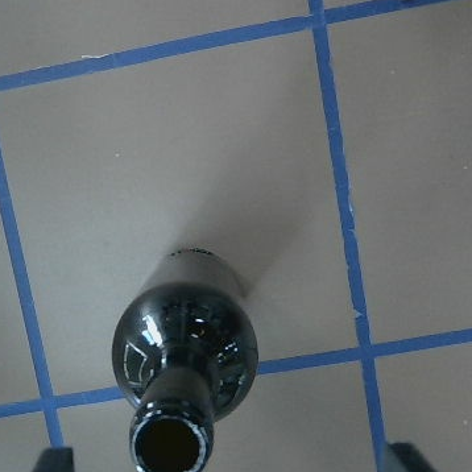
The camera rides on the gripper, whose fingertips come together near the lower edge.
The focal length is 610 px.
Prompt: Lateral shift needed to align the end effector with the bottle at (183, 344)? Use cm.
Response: left by 1.0 centimetres

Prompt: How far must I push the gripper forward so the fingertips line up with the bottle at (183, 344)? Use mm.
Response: 115 millimetres

